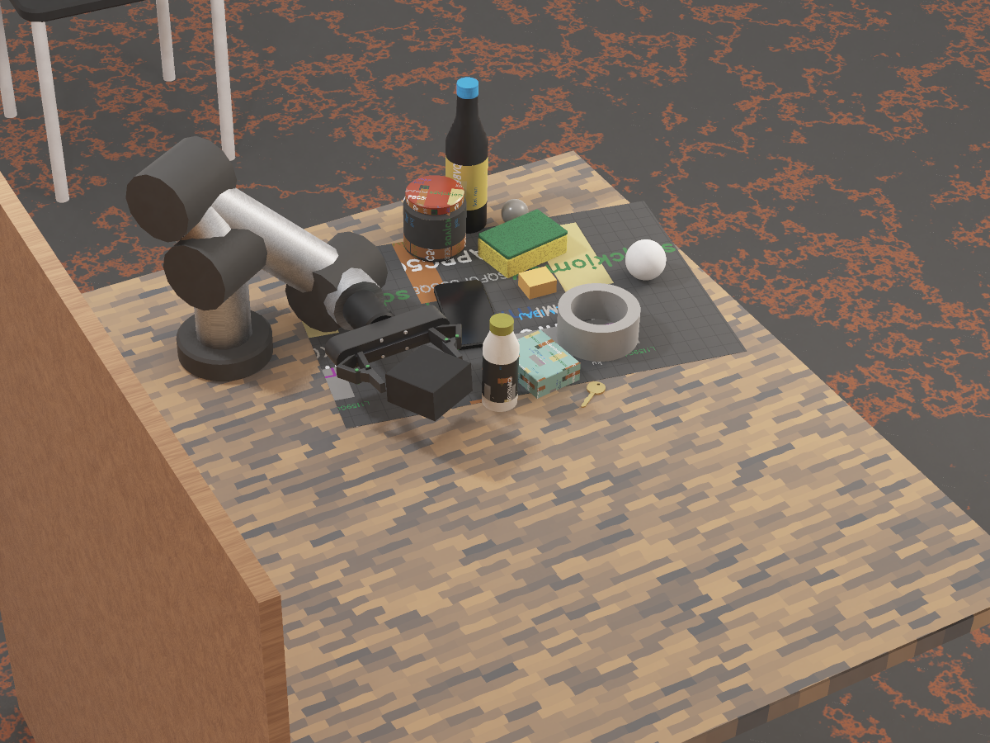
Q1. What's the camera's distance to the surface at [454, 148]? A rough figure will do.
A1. About 9 feet from the camera.

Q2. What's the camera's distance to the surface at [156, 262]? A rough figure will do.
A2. About 13 feet from the camera.

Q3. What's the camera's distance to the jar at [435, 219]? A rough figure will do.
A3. About 9 feet from the camera.

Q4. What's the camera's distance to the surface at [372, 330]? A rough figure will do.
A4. About 8 feet from the camera.

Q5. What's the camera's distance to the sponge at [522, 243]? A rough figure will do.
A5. About 9 feet from the camera.

